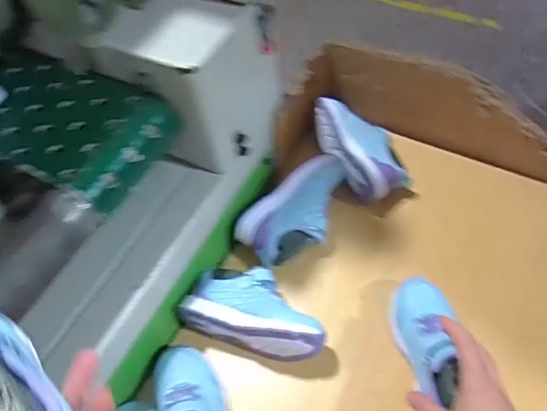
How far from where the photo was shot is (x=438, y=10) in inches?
83.74

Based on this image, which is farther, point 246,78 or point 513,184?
point 513,184

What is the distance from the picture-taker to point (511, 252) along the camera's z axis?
2.019ft

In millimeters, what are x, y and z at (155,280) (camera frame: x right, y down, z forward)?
(-130, 83, 532)

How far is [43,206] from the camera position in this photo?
1.462 feet

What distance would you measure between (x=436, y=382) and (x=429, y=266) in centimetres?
17.2

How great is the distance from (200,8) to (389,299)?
407 millimetres

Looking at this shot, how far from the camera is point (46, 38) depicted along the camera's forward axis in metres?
0.56

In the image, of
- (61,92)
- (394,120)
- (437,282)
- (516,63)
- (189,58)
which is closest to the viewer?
(189,58)

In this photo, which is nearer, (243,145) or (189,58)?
(189,58)

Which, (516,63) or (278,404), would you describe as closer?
(278,404)

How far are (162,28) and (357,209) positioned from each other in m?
0.36

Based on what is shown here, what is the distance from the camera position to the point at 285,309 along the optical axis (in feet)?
1.87

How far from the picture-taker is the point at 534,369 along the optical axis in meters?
0.56

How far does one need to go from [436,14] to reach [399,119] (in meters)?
1.64

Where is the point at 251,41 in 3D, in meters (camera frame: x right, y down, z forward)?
(-0.024, -0.180, 0.529)

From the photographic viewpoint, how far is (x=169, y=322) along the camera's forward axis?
0.60 m

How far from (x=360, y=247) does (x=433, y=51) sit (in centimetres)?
187.8

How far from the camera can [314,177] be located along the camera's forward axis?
0.65 meters

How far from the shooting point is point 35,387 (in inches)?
11.25

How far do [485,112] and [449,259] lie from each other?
0.21 metres

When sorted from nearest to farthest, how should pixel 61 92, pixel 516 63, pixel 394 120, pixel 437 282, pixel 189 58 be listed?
1. pixel 189 58
2. pixel 61 92
3. pixel 437 282
4. pixel 394 120
5. pixel 516 63

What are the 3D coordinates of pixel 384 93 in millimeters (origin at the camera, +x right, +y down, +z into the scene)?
(170, -171, 735)
